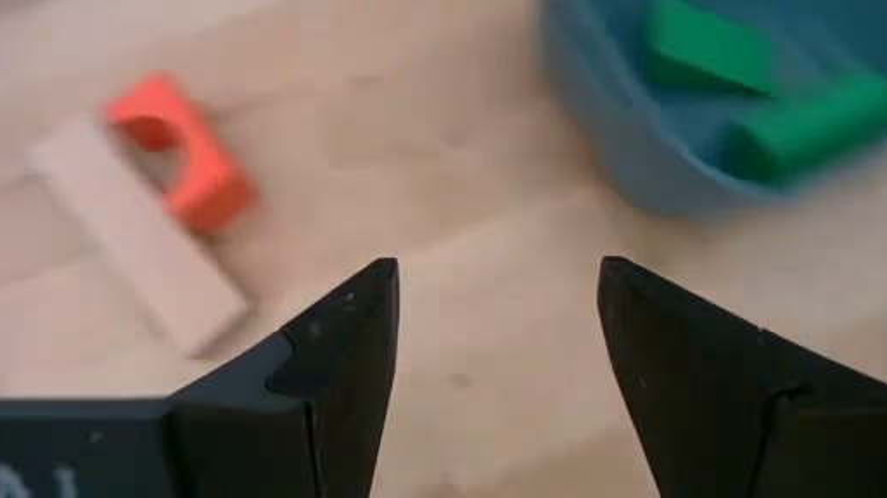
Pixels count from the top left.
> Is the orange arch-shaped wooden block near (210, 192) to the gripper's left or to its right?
left
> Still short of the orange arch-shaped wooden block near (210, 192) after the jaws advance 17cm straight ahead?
No.
